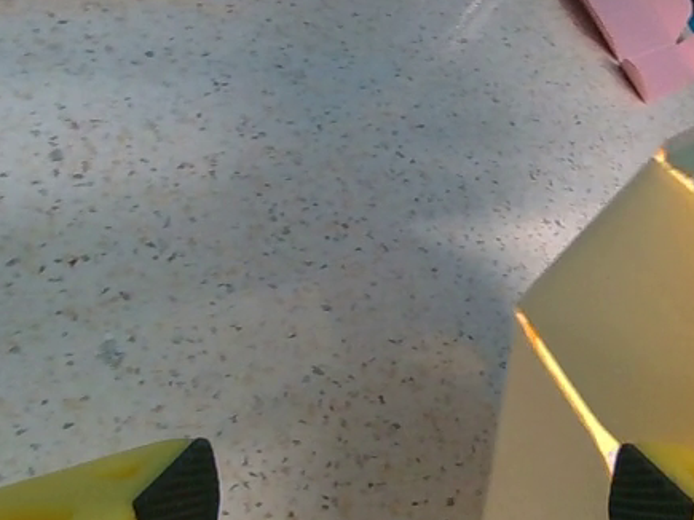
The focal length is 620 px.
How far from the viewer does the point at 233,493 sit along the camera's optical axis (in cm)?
20.4

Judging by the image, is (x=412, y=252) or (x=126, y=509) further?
(x=412, y=252)

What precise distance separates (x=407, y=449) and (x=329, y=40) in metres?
0.201

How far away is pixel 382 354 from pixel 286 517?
7.3 centimetres

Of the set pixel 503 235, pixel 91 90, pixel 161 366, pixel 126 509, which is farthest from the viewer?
pixel 503 235

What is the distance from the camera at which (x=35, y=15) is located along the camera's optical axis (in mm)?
237

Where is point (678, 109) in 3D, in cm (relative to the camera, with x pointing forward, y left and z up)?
(51.8, -29.2, 13.3)

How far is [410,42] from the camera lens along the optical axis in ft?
1.151

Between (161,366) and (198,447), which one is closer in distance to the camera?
(198,447)

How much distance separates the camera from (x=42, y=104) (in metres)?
0.224

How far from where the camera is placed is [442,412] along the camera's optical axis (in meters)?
0.258

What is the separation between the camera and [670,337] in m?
0.098

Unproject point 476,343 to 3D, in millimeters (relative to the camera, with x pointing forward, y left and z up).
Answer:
(283, -60, -39)

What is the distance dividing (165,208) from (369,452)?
117mm

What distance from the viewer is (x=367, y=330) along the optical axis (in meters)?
0.255

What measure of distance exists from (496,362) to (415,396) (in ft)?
0.170

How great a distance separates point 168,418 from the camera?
203mm

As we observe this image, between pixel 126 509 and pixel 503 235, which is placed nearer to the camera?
pixel 126 509

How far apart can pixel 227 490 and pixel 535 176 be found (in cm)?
25.1

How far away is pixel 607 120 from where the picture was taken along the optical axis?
1.437 feet

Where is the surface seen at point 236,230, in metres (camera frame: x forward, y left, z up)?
(0.243, 0.042, 0.011)

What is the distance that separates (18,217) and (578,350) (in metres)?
0.176

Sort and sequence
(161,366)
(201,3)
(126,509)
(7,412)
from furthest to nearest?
1. (201,3)
2. (161,366)
3. (7,412)
4. (126,509)
